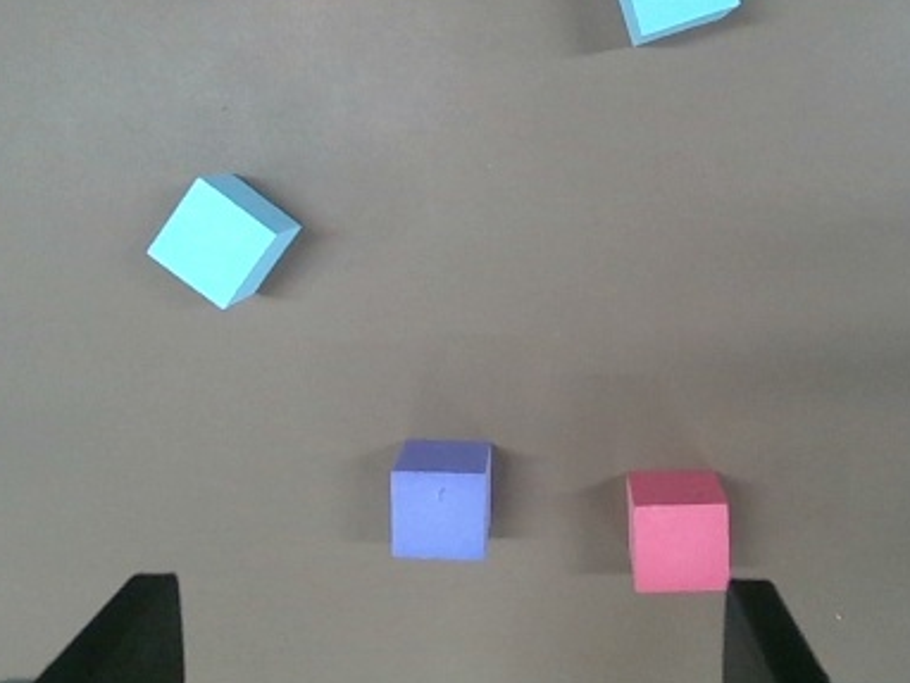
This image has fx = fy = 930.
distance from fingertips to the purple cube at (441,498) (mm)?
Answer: 435 mm
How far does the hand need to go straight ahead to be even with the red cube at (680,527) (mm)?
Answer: 411 mm
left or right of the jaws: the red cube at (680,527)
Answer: right
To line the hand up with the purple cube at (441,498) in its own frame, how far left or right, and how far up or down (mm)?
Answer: left: 34 mm; down: 113 mm
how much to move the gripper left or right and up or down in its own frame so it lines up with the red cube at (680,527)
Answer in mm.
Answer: right: 117 mm; down: 128 mm
